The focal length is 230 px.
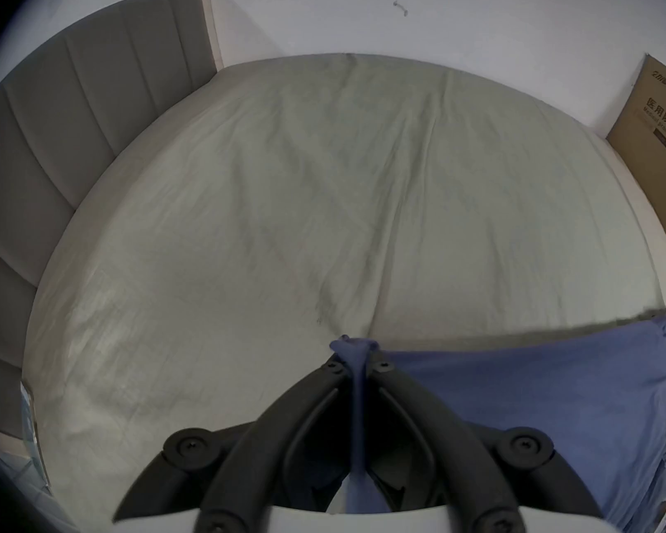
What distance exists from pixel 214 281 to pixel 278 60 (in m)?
0.700

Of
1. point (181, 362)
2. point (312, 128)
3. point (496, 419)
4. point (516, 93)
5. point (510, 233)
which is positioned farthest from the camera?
point (516, 93)

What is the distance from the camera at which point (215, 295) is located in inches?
6.56

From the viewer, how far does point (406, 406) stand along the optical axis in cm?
6.5

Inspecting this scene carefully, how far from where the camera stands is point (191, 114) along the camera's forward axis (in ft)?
1.155

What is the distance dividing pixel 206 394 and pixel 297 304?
3.67 inches

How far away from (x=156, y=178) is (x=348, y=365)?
335 millimetres

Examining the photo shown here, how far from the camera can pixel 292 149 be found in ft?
0.805

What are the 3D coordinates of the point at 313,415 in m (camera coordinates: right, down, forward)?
(-0.007, 0.048, 0.066)

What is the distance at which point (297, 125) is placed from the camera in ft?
0.896

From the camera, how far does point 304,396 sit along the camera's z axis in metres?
0.074

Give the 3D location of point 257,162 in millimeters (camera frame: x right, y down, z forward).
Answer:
(-86, -114, 238)

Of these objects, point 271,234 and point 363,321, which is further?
point 271,234

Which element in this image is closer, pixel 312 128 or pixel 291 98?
pixel 312 128

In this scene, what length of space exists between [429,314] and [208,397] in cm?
16.4

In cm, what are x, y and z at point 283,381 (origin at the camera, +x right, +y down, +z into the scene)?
(-3.3, 7.3, 13.7)

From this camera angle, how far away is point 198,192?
0.223 m

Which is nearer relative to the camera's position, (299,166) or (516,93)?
(299,166)

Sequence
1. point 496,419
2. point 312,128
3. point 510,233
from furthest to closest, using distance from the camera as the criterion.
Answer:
point 312,128 > point 510,233 > point 496,419

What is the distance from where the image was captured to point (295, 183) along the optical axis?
0.216 m

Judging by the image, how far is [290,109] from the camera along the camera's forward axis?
0.982ft

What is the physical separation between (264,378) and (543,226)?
11.62 inches

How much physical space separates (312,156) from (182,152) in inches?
8.21
